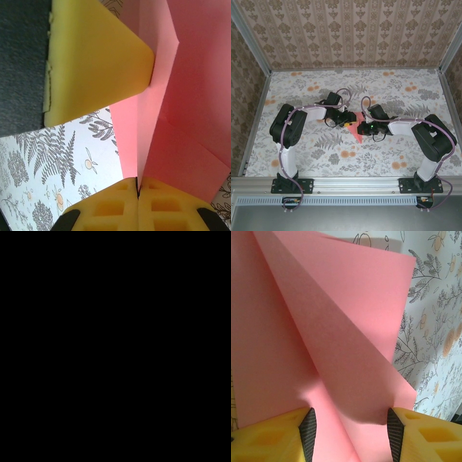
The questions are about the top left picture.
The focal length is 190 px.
### need to line the fingers up with the paper plane @ [211, 96], which way, left or right?
A) right B) left
A) right

